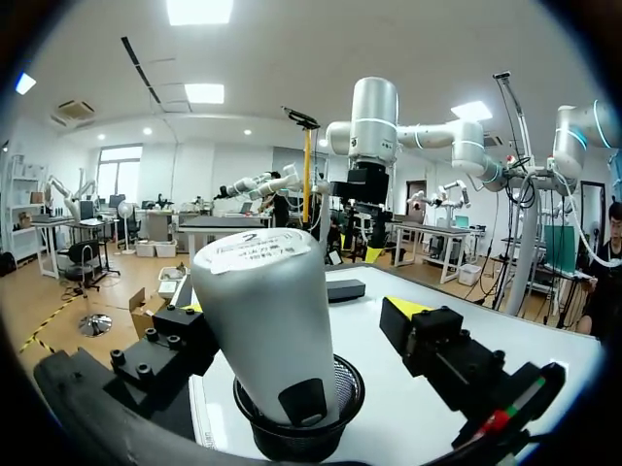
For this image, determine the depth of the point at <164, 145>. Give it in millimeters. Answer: approximately 3922 mm
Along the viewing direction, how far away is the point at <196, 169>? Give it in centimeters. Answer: approximately 432.3 cm
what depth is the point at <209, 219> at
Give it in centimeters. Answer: approximately 187.0 cm
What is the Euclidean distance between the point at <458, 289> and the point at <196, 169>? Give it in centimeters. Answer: approximately 570.3 cm
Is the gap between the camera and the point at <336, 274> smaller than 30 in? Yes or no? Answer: yes
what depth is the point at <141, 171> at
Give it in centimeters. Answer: approximately 375.7 cm
